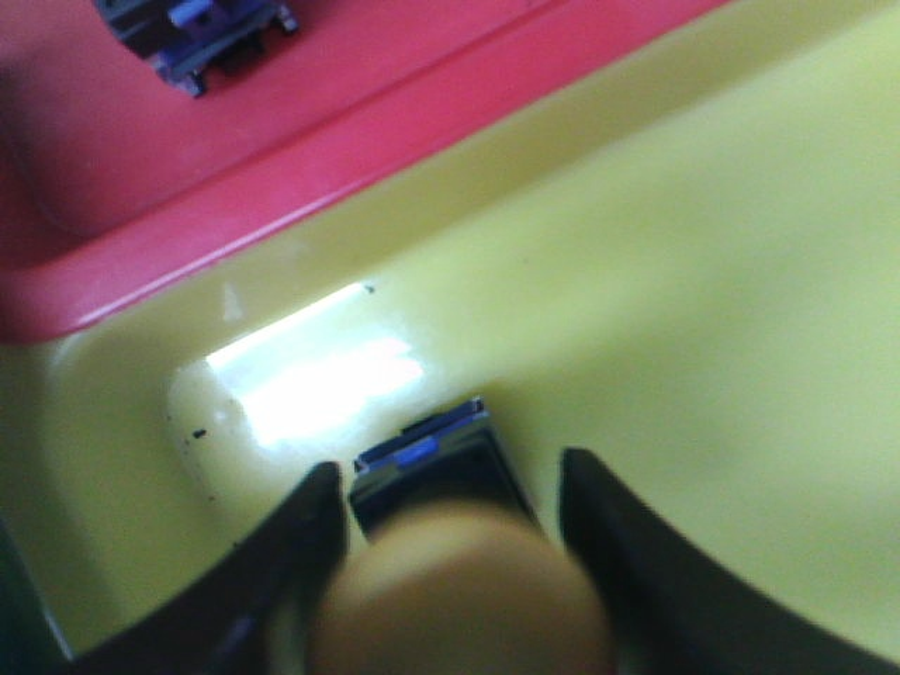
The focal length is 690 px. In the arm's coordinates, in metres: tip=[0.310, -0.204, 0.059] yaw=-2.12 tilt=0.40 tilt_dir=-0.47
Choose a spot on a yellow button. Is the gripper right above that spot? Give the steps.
Yellow button: pixel (459, 589)
Where the gripper would land: (463, 511)
Offset right in the picture ~ 0.000 m
Offset up in the picture ~ -0.002 m
Picture right, in the arm's axes = (cos(yaw), sin(yaw)) = (cos(-2.12), sin(-2.12)) = (-0.522, -0.853)
Picture up, in the arm's axes = (-sin(yaw), cos(yaw)) = (0.853, -0.522)
Move = offset right * picture right + offset up * picture up = 0.000 * (-0.522, -0.853) + (-0.002) * (0.853, -0.522) = (-0.002, 0.001) m
New position = tip + move = (0.310, -0.204) + (-0.002, 0.001) = (0.308, -0.203) m
Distance to move = sqrt((-0.002)**2 + 0.001**2) = 0.002 m
Lined up (within 0.02 m)? 0.002 < 0.02, so yes
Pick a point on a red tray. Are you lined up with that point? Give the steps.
Red tray: pixel (283, 156)
Where the gripper would land: (463, 511)
Offset right in the picture ~ -0.034 m
Offset up in the picture ~ 0.065 m
Picture right, in the arm's axes = (cos(yaw), sin(yaw)) = (cos(-2.12), sin(-2.12)) = (-0.522, -0.853)
Picture up, in the arm's axes = (-sin(yaw), cos(yaw)) = (0.853, -0.522)
Move = offset right * picture right + offset up * picture up = -0.034 * (-0.522, -0.853) + 0.065 * (0.853, -0.522) = (0.073, -0.005) m
New position = tip + move = (0.310, -0.204) + (0.073, -0.005) = (0.383, -0.209) m
Distance to move = sqrt(0.073**2 + (-0.005)**2) = 0.073 m
Lined up (within 0.02 m)? 0.073 >= 0.02, so no
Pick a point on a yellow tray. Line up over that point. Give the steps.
Yellow tray: pixel (674, 283)
Where the gripper would land: (463, 511)
Offset right in the picture ~ 0.049 m
Offset up in the picture ~ 0.041 m
Picture right, in the arm's axes = (cos(yaw), sin(yaw)) = (cos(-2.12), sin(-2.12)) = (-0.522, -0.853)
Picture up, in the arm's axes = (-sin(yaw), cos(yaw)) = (0.853, -0.522)
Move = offset right * picture right + offset up * picture up = 0.049 * (-0.522, -0.853) + 0.041 * (0.853, -0.522) = (0.009, -0.063) m
New position = tip + move = (0.310, -0.204) + (0.009, -0.063) = (0.319, -0.267) m
Distance to move = sqrt(0.009**2 + (-0.063)**2) = 0.064 m
Lined up before the move (within 0.02 m)? 0.064 >= 0.02, so no
